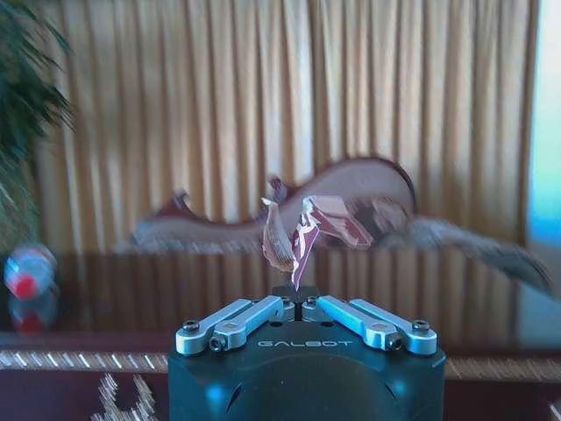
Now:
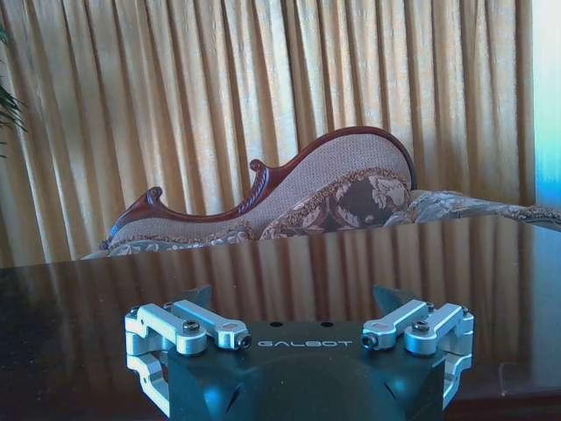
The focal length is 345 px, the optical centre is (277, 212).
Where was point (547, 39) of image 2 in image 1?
[546, 93]
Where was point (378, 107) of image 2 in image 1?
[390, 137]
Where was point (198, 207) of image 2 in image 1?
[218, 213]
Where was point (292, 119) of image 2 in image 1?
[310, 141]
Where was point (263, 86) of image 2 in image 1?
[287, 109]
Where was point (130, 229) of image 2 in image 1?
[156, 228]
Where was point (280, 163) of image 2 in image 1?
[296, 181]
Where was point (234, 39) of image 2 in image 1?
[265, 65]
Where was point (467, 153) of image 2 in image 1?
[470, 186]
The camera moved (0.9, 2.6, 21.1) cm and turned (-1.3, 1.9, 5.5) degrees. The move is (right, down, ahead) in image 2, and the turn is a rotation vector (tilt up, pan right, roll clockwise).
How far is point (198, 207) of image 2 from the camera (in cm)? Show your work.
Same point in image 1: (218, 213)
Lens distortion: small
Corrected for the turn = (218, 213) rotated by (1.3, -1.9, -5.5) degrees = (206, 211)
Parallax in x = 206 - 198 = 8 px, too small to triangulate
Estimated depth: about 240.6 cm
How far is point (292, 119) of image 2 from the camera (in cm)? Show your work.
Same point in image 1: (310, 141)
Lens distortion: small
Corrected for the turn = (310, 141) rotated by (1.3, -1.9, -5.5) degrees = (291, 131)
Parallax in y = 131 - 119 = 12 px
Pixels from centre = 131 - 212 = -81 px
Depth = (focal length * move down - pixels from centre * move ahead) / parallax = (345 * 2.6 - (-81) * 21.1) / 12 = (897 - (-1709.1)) / 12 = 2606.1 / 12 = 217.2 cm
